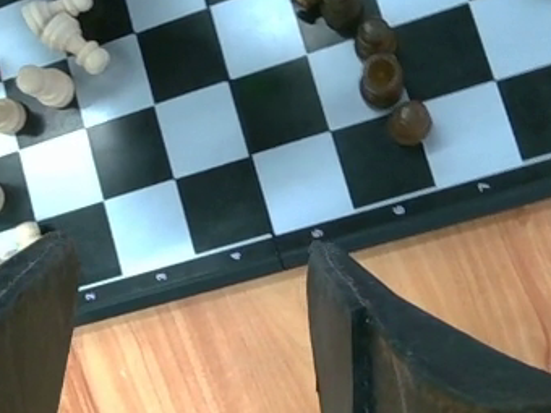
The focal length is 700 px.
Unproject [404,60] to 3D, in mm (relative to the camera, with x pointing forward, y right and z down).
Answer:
(267, 48, -56)

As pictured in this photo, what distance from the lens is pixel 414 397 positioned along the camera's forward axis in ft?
0.226

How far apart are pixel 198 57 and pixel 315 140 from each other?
0.191 ft

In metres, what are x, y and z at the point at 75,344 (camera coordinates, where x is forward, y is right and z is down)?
(0.301, -0.088, 0.060)

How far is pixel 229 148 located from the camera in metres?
0.276

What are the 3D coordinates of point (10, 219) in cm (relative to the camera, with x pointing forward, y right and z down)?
(28.9, -11.3, 0.6)

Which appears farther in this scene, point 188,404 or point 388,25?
point 188,404

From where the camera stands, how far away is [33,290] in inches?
4.34

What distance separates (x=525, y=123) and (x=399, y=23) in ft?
0.195

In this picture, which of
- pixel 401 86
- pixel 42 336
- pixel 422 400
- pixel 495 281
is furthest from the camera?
pixel 495 281

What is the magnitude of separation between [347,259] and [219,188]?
0.155m

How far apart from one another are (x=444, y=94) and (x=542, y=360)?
0.107m

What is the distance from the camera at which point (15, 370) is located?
4.01 inches

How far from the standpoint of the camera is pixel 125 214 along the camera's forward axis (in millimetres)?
282

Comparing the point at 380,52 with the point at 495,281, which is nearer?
the point at 380,52

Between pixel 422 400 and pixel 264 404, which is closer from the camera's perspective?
pixel 422 400

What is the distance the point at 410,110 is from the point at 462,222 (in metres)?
0.056

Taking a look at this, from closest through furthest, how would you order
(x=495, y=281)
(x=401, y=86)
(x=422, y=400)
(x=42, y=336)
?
(x=422, y=400)
(x=42, y=336)
(x=401, y=86)
(x=495, y=281)

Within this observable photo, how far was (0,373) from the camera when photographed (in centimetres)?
9.5

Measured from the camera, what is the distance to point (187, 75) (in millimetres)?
279

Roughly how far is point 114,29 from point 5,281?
0.194 m

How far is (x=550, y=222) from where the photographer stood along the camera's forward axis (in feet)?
0.900

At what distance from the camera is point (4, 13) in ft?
0.955
